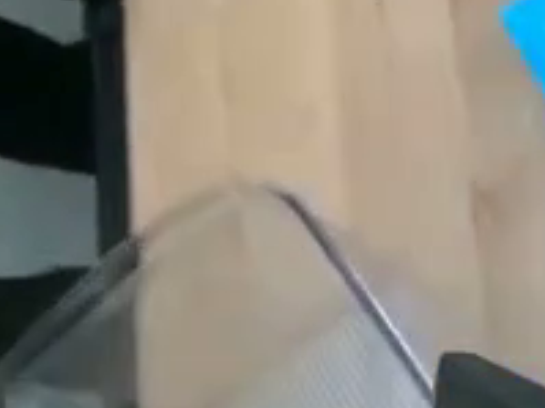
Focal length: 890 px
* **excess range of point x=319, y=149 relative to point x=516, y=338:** 4.8 centimetres
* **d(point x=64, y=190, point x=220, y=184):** 123.1 centimetres
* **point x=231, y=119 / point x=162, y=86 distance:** 4.2 centimetres
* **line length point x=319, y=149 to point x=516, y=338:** 10.1 centimetres
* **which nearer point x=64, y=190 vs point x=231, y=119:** point x=231, y=119
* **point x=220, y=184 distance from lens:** 36.9 centimetres
